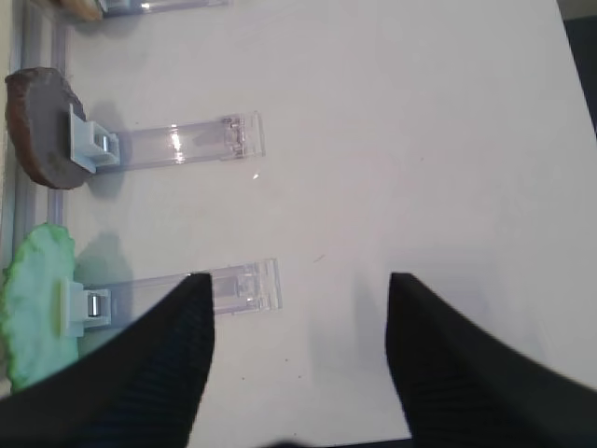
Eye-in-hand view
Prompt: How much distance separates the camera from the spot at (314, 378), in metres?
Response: 0.335 metres

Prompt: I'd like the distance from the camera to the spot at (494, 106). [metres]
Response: 0.382 metres

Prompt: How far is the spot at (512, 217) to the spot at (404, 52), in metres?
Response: 0.165 metres

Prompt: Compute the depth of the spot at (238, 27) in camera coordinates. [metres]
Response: 0.408 metres

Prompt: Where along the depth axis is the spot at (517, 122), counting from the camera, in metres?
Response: 0.378 metres

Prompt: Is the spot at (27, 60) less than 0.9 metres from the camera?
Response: Yep

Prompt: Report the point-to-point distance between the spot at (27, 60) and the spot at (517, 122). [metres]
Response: 0.426 metres

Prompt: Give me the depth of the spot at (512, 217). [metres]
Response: 0.360 metres

